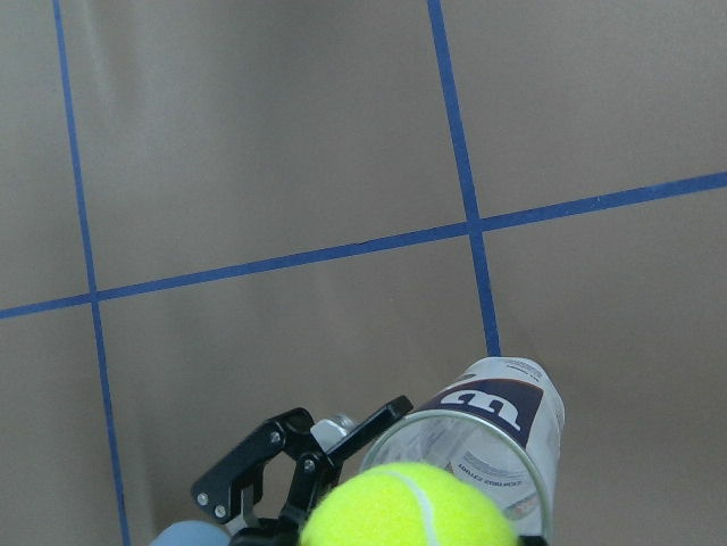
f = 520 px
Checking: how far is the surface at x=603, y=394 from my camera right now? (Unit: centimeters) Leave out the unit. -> 37.3
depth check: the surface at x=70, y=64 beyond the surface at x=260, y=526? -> yes
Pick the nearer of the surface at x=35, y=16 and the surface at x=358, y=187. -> surface at x=358, y=187
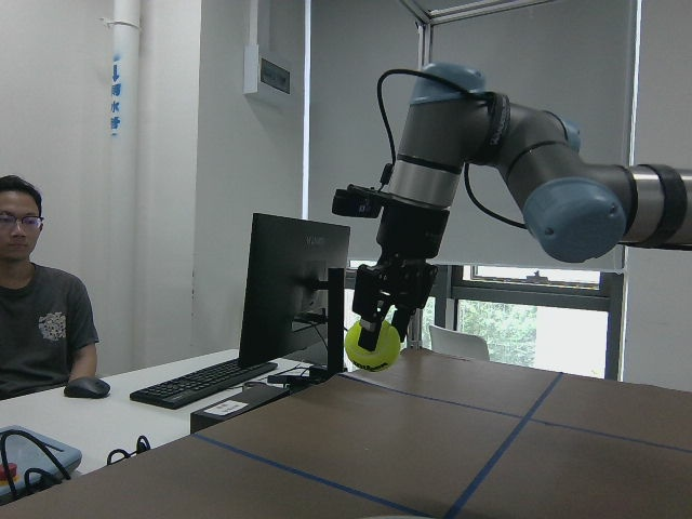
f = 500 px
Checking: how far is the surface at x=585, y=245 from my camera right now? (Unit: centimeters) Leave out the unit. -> 44.9
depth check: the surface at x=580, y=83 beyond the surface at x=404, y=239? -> yes
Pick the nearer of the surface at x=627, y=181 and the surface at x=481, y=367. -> surface at x=627, y=181
